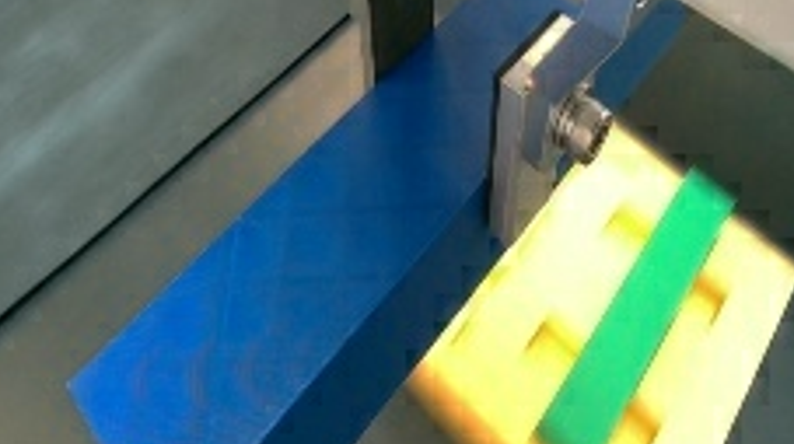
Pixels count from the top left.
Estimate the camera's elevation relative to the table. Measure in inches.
15.8 in
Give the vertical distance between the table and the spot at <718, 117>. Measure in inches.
2.0 in
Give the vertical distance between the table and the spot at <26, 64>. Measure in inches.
3.2 in
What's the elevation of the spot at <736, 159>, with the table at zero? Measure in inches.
1.3 in
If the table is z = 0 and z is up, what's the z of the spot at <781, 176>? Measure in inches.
1.7 in
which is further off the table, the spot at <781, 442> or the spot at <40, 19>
the spot at <40, 19>
